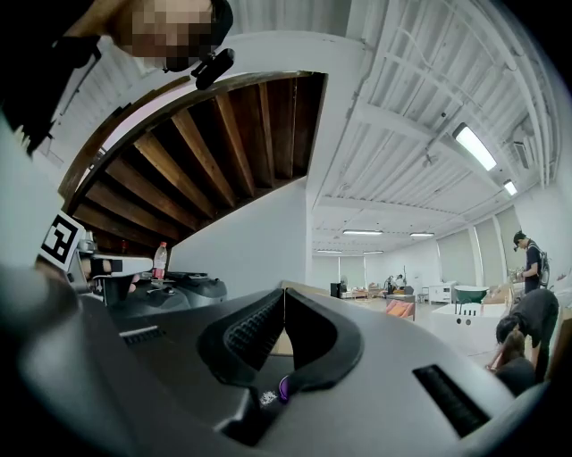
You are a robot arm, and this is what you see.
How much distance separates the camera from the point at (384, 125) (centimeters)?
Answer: 88.0 centimeters
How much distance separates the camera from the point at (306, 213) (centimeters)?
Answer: 174.0 centimeters
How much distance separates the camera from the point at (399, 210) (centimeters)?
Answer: 253.6 centimeters
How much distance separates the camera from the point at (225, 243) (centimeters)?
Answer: 150.3 centimeters
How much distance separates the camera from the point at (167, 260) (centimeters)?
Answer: 138.6 centimeters
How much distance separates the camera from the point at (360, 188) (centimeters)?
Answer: 218.8 centimeters
